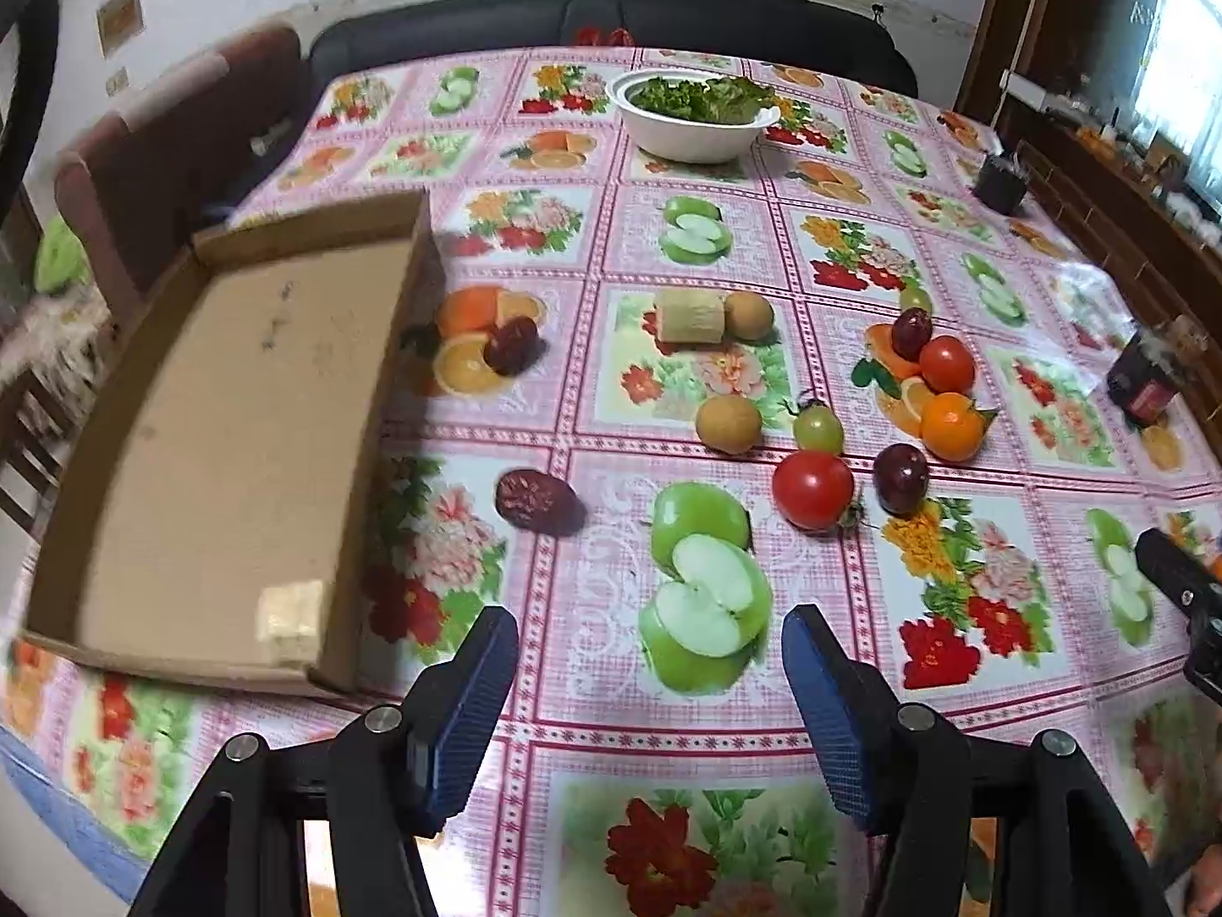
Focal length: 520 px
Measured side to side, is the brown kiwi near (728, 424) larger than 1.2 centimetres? Yes
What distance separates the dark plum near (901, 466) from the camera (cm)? 20.2 centimetres or so.
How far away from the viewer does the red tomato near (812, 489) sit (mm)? The red tomato near (812, 489) sits about 191 millimetres away.
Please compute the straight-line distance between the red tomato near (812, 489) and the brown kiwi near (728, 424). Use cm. Best guess: 4.5 centimetres.
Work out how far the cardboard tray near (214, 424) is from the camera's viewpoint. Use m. Estimated at 0.206 metres.
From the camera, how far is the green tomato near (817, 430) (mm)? The depth is 217 millimetres.
